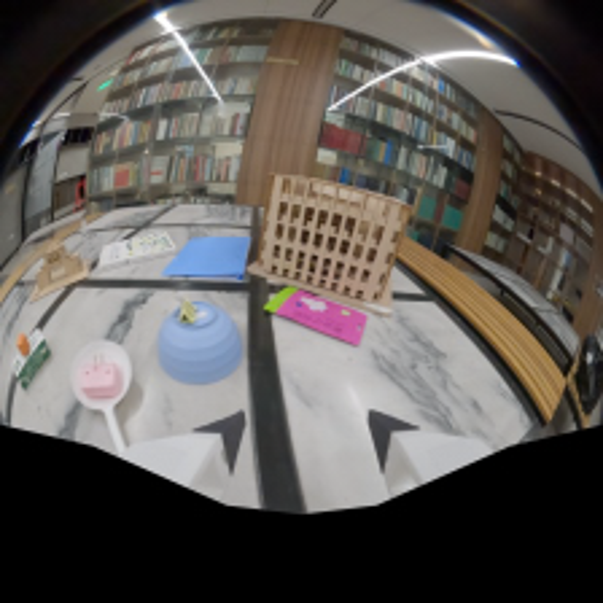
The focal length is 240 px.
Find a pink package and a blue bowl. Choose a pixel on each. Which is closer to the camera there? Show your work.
Pink package: pixel (324, 316), depth ≈ 49.9 cm
Blue bowl: pixel (200, 345), depth ≈ 29.5 cm
Compare the depths: 29.5 < 49.9
Answer: blue bowl
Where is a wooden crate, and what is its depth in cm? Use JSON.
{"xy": [332, 238], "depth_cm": 57.3}
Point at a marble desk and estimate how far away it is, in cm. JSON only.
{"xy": [418, 378], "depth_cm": 38.7}
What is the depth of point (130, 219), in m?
1.009
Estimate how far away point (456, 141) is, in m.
1.970
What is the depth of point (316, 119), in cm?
175.2
